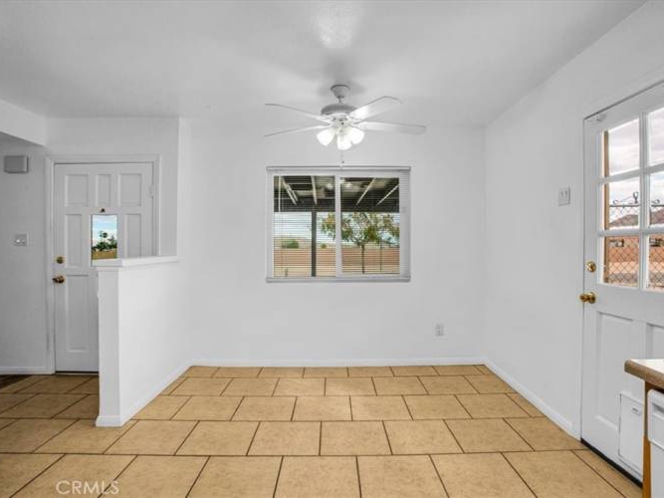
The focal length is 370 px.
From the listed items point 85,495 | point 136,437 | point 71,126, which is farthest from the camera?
point 71,126

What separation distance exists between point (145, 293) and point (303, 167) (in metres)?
1.90

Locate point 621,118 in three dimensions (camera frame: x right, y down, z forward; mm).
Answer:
(1579, -714, 2021)

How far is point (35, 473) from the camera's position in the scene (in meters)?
2.06

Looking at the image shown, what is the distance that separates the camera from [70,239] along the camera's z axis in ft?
12.0

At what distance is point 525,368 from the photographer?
9.98 ft

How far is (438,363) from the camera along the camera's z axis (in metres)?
3.83

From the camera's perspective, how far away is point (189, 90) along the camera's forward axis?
2.97 meters

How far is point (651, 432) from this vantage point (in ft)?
3.31

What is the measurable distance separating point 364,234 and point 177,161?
6.49ft

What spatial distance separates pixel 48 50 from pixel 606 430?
4.07 meters

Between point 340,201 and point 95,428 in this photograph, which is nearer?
point 95,428

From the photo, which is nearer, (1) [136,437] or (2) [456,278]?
(1) [136,437]

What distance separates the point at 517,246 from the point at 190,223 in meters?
3.08

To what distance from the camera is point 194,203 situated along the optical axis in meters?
3.79

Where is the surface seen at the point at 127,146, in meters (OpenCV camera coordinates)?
(-1.96, -0.98, 3.61)

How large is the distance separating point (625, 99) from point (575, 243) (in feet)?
2.86

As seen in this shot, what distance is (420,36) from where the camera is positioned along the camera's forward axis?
2176 millimetres

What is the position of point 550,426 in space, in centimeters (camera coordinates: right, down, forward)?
(149, 121, 254)

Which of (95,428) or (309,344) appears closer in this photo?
(95,428)

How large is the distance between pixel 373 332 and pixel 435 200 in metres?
1.50

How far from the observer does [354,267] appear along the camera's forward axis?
13.0 feet

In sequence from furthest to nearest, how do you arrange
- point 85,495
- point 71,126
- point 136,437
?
point 71,126 > point 136,437 > point 85,495
